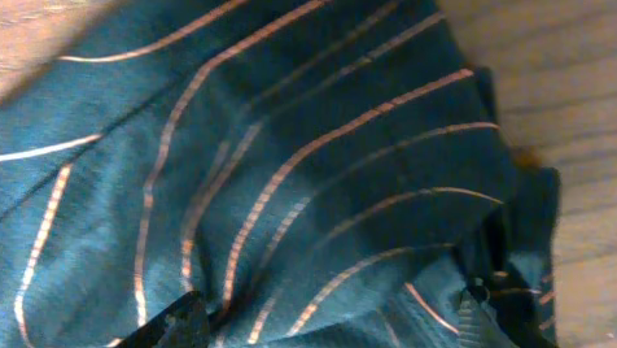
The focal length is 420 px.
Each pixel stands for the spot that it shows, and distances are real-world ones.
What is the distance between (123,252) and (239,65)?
2.11 inches

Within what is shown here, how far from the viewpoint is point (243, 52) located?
0.289ft

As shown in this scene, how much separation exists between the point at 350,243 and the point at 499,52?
0.05 m

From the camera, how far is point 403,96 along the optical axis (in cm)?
8.6

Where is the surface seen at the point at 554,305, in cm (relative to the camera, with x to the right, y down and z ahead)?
(6.9, 3.7, 11.4)

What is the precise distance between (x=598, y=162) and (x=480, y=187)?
3.4 cm

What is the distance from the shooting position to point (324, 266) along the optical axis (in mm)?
91

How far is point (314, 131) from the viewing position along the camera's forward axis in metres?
0.09

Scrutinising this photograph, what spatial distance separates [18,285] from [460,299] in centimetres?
11.0

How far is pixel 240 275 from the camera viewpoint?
98 mm

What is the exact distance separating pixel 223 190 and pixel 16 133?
0.05m

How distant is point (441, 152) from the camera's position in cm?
8.7

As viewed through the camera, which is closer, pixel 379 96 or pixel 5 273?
pixel 379 96

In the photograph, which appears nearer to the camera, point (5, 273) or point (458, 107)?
point (458, 107)

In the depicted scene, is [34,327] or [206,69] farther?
[34,327]

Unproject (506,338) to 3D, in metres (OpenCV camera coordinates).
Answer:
(0.034, 0.028, 0.070)

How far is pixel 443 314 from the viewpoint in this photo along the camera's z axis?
101mm

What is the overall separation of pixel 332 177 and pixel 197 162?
0.03 m

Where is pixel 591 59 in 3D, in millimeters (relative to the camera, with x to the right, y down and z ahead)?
(61, -25, 87)

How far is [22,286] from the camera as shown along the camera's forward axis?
111mm

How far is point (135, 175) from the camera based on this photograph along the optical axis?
10.0cm
